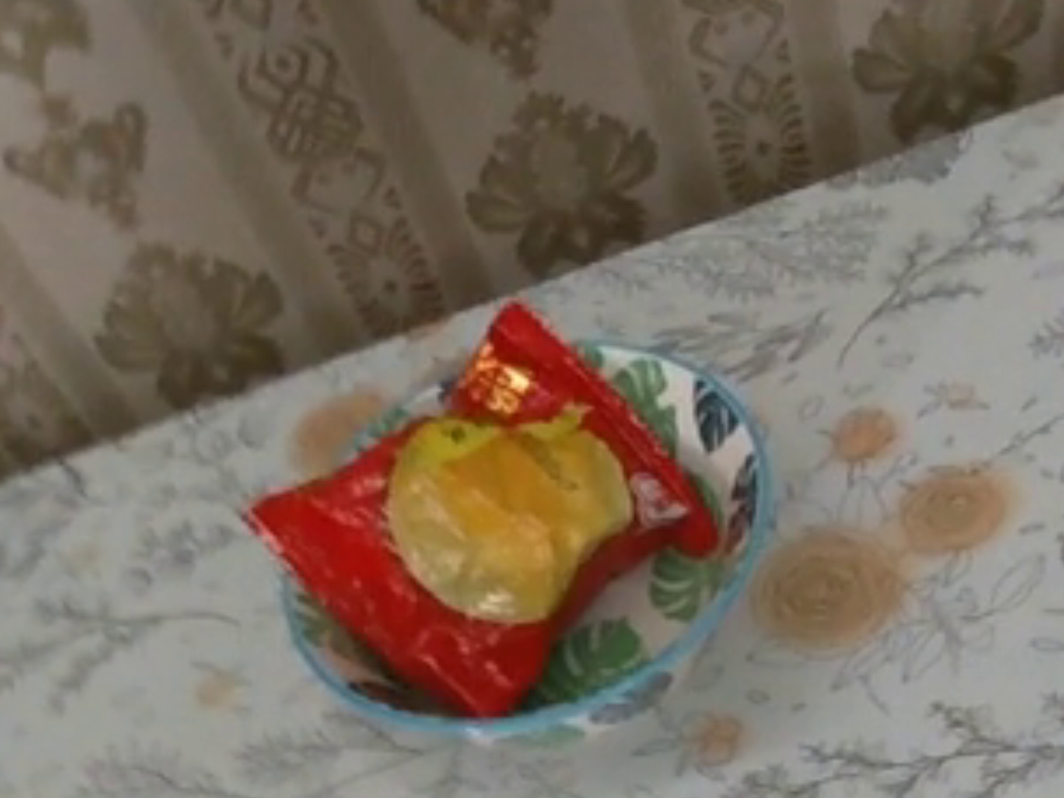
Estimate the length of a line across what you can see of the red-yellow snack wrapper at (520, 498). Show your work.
Actual span ≈ 9.1 cm
Edge pixels: (351, 633), (631, 411)
Apparent span = √((631 - 351)² + (633 - 411)²) = 357 px
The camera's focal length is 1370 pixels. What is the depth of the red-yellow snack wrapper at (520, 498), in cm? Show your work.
Distance from the camera = focal length · actual span / apparent span = 1370 · 9.1 / 357 = 34.9 cm
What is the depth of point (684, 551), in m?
0.361
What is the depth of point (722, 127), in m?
0.477
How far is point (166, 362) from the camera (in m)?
0.494
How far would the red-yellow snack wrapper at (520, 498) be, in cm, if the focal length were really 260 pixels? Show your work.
Distance from the camera = focal length · actual span / apparent span = 260 · 9.1 / 357 = 6.6 cm
